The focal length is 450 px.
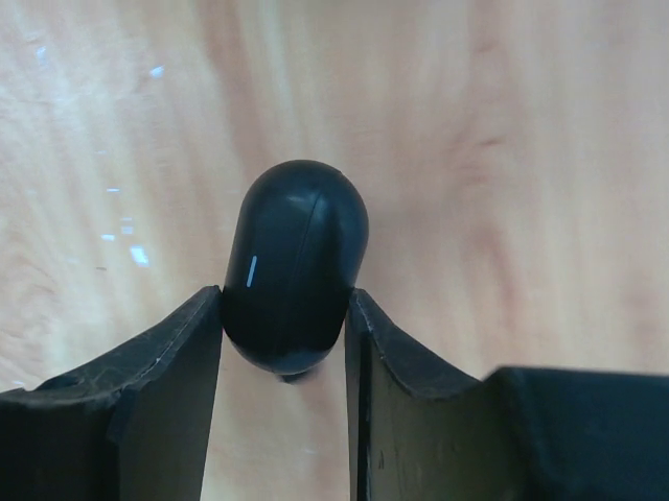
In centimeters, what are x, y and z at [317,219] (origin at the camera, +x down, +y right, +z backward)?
(-0.8, -0.5, -12.1)

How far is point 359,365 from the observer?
10.5 cm

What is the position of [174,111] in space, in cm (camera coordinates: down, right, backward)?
(-5.3, -6.1, -16.6)

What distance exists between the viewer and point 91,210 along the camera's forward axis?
0.534 ft

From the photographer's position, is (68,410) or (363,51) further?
(363,51)

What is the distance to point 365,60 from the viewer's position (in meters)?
0.185

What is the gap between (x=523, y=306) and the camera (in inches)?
8.89

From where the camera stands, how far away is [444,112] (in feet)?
0.651

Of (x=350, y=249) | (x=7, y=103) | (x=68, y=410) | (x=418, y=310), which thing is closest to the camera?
(x=68, y=410)

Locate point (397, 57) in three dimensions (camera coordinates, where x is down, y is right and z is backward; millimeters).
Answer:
(-80, 26, -189)

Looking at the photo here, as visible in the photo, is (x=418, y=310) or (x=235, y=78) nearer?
(x=235, y=78)

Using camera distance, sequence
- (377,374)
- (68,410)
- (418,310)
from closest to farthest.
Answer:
(68,410)
(377,374)
(418,310)

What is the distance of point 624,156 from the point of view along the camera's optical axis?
229mm

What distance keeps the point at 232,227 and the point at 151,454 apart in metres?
0.112

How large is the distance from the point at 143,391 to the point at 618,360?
25.4cm

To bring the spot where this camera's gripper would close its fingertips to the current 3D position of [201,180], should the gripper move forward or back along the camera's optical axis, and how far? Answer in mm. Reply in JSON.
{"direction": "forward", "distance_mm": 25}

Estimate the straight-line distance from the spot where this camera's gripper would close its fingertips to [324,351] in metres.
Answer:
0.024

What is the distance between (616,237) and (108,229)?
238mm

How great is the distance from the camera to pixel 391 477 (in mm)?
74

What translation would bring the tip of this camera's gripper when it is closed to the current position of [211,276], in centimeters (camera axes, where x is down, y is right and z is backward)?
(-0.7, -3.1, -3.2)

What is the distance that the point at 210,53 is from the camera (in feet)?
0.547

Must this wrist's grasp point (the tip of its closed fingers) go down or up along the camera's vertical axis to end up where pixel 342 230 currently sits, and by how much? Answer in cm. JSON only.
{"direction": "up", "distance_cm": 2.3}

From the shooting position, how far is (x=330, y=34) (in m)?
0.179

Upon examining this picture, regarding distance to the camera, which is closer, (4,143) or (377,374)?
(377,374)

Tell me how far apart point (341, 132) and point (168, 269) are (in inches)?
3.55

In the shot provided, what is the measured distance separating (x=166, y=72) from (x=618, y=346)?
255 millimetres
